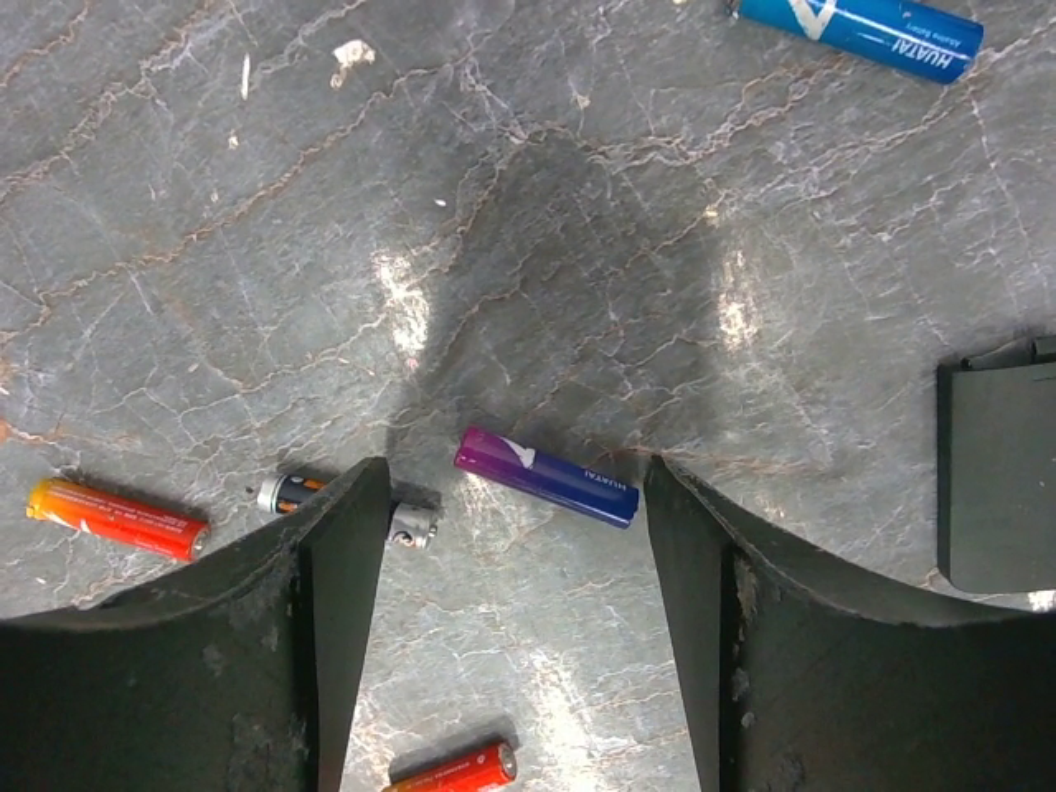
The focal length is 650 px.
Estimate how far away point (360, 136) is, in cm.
13.3
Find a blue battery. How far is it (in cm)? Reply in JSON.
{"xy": [911, 37], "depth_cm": 11.0}
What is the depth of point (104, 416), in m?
0.161
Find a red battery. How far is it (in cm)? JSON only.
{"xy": [60, 502], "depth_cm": 16.0}
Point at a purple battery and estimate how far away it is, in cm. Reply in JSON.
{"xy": [485, 454], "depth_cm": 14.4}
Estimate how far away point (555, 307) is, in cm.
14.1
